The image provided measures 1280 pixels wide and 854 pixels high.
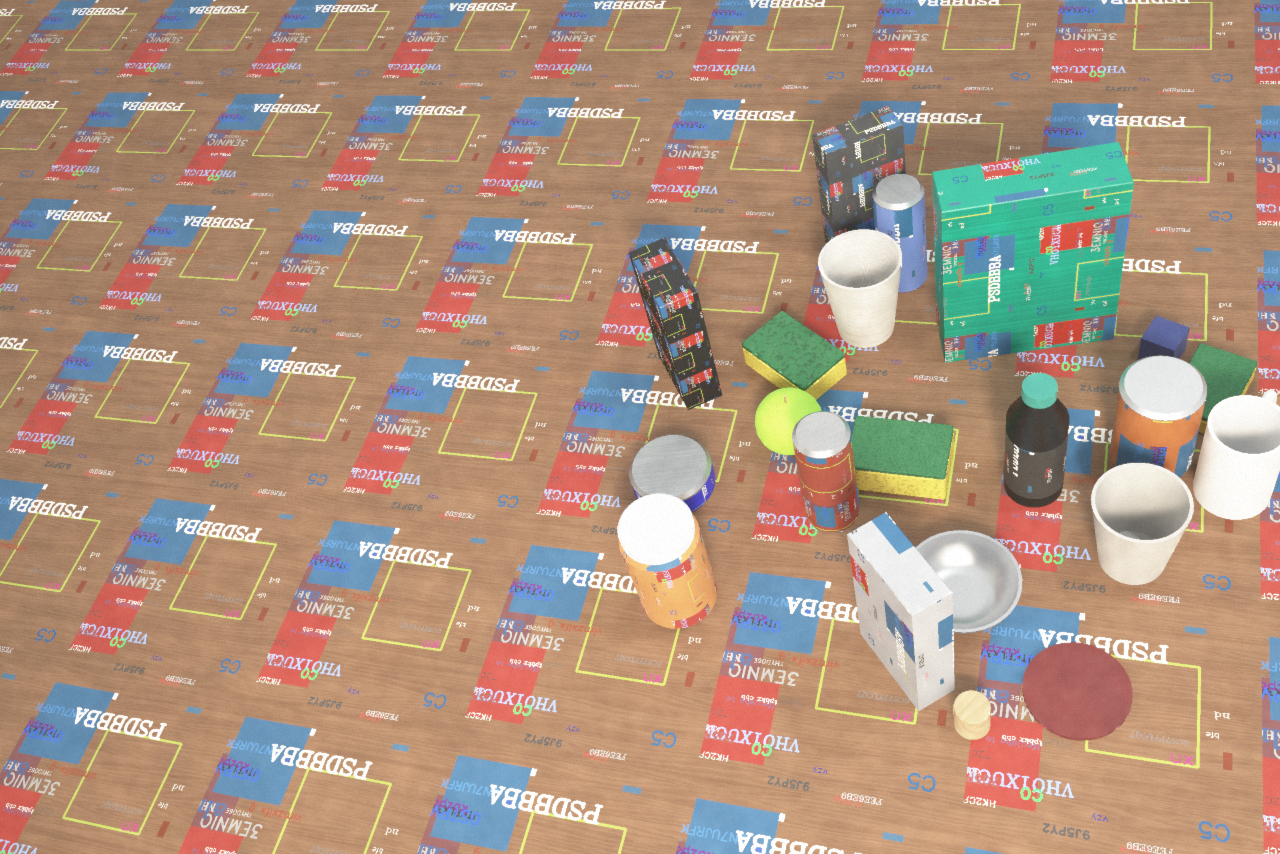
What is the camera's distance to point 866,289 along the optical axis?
4.325 feet

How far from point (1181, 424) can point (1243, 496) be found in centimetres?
8.8

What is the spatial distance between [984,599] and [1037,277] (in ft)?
1.053

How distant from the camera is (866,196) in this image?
4.666ft

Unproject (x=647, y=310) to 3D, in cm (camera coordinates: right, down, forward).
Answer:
(0.8, -12.3, 138.2)

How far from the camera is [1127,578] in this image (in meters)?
1.175

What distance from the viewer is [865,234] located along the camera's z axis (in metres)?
1.368

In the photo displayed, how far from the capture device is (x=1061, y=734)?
3.644 feet

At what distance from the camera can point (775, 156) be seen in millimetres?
1618

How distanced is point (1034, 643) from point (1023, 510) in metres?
0.141

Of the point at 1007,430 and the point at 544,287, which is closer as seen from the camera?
the point at 1007,430

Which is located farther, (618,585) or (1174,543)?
(618,585)

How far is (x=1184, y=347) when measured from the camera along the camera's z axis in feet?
4.323

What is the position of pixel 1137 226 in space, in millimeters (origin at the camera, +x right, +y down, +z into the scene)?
(545, -220, 1436)

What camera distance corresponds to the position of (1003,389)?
134.1cm

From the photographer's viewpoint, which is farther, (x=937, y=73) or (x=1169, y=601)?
(x=937, y=73)

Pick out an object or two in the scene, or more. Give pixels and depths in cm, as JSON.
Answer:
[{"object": "bottle", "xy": [1036, 443], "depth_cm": 117.0}]

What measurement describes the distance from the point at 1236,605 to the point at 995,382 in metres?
0.323
